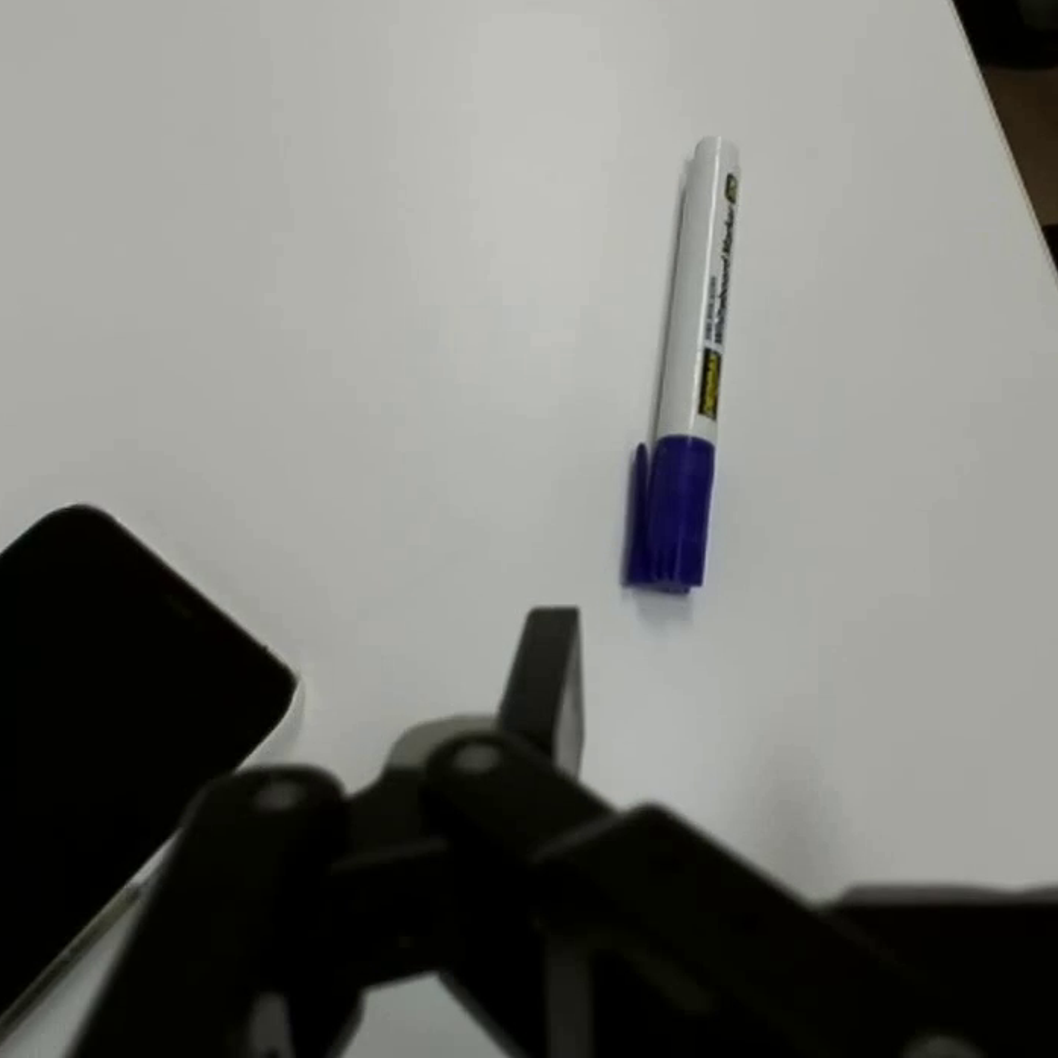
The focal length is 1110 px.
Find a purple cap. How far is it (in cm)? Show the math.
Pixel: (668, 486)
Edge pixels: (661, 590), (675, 435)
Size in pixels = √((675 − 661)² + (590 − 435)²) = 156 px
Actual size ≈ 3.9 cm
Distance = focal length × actual size / size in pixels = 1110 × 3.9 / 156 = 27.8 cm
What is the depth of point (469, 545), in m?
0.28
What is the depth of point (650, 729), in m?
0.27
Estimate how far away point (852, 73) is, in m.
0.35
